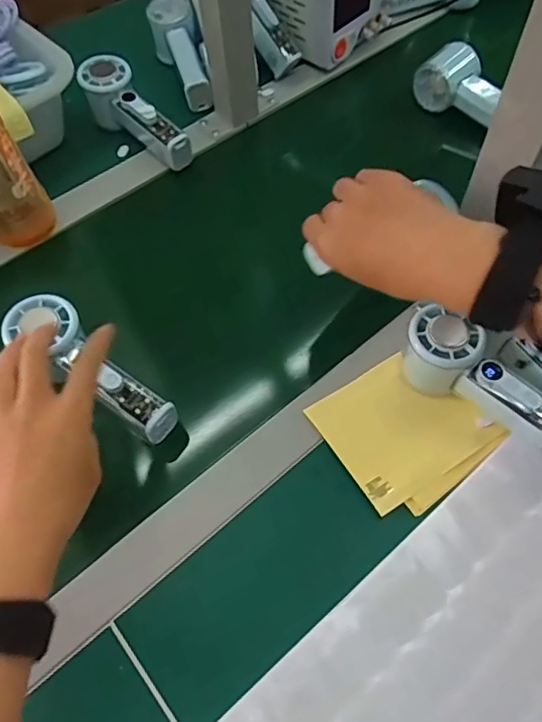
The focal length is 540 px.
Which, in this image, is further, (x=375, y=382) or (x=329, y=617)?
(x=375, y=382)

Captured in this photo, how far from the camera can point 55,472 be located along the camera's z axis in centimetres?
32.0

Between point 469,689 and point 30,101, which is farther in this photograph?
point 30,101

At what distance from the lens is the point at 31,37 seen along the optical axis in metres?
0.60

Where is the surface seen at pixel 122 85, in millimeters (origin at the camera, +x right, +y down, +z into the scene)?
(-161, -299, 583)

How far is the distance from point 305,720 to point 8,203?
1.571 ft

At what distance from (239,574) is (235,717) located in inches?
4.17

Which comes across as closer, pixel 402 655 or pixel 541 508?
pixel 402 655

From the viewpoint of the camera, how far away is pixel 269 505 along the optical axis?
1.426 ft

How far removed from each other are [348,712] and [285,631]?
0.09m

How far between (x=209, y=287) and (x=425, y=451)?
0.75 metres

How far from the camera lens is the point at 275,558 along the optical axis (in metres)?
0.43

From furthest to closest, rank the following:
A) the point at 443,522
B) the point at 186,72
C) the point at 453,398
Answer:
the point at 186,72
the point at 453,398
the point at 443,522

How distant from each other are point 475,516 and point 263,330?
728mm

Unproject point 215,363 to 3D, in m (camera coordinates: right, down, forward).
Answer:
(-0.119, 0.005, 1.163)

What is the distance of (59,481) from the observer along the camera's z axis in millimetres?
321

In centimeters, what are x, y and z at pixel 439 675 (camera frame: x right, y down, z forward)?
(10.7, 19.9, 33.7)

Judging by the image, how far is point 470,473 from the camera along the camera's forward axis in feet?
1.32

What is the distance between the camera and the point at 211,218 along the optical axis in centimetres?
100.7

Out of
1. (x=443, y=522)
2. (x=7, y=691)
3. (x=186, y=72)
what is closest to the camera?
(x=7, y=691)

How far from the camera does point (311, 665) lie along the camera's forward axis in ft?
1.12

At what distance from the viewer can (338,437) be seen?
424 mm

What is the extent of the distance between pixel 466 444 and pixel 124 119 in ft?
1.61
